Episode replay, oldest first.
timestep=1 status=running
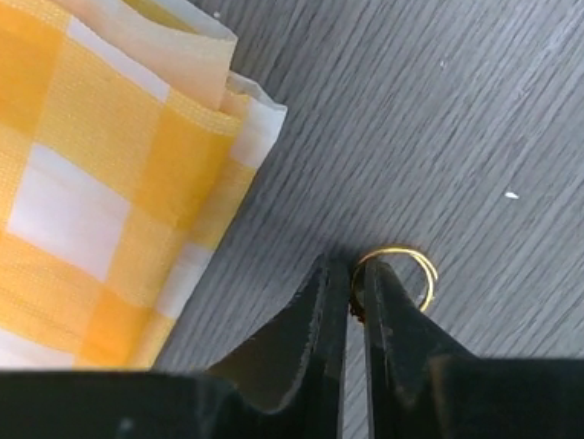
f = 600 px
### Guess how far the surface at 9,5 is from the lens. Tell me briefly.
Estimated at 12.4 cm.

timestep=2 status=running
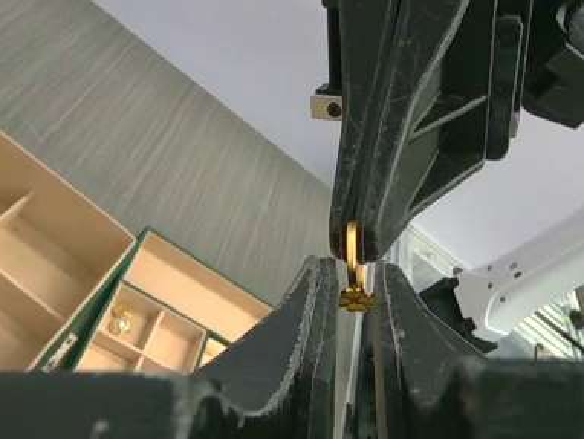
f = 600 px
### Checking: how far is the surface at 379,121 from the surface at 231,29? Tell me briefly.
Best guess: 64.3 cm.

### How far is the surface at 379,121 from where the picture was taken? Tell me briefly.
Looks like 16.0 cm.

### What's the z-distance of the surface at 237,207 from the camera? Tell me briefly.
Estimated at 68.3 cm.

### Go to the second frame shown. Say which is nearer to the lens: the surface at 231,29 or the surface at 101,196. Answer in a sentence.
The surface at 101,196 is closest.

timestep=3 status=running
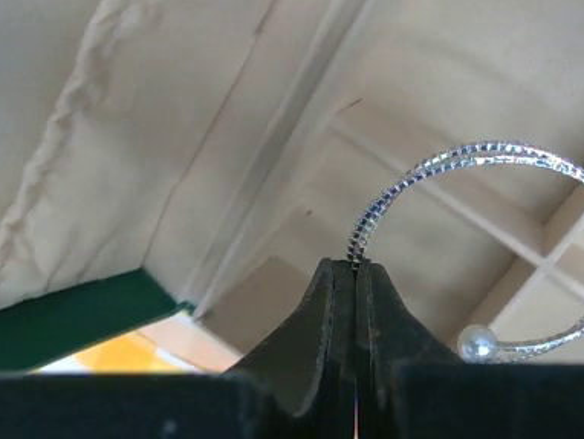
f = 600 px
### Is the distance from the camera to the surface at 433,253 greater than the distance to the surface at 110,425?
Yep.

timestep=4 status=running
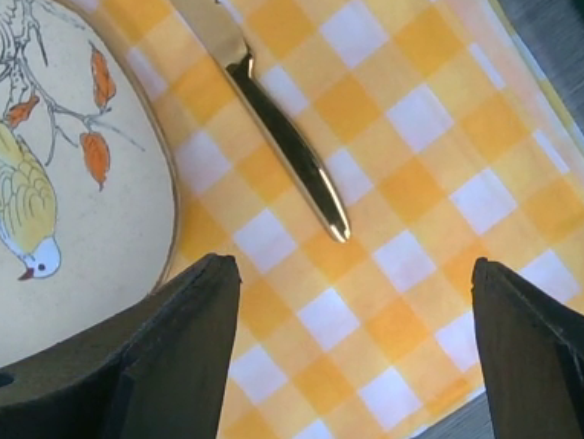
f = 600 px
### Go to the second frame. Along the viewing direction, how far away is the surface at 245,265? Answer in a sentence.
The depth is 63.6 cm.

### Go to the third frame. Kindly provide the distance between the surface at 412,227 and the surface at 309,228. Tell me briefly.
Roughly 4.0 cm.

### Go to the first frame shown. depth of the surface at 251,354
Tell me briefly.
About 8.7 cm.

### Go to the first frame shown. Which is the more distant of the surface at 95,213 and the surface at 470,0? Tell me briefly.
the surface at 95,213

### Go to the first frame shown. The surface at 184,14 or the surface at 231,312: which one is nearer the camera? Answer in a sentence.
The surface at 184,14 is nearer.

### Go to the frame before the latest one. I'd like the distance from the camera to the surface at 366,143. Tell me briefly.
Estimated at 18.1 cm.

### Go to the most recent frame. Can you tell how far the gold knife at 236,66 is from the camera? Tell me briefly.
Maybe 30.0 cm.

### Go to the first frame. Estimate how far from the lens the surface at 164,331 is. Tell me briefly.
Approximately 15.8 cm.

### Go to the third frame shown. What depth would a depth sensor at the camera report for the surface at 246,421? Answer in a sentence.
I'd say 3.3 cm.

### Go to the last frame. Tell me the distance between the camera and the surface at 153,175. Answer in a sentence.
The surface at 153,175 sits about 30.3 cm away.

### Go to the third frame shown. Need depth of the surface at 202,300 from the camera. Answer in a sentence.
I'd say 19.0 cm.

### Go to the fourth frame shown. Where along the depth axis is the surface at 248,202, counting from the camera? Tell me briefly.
About 31.2 cm from the camera.

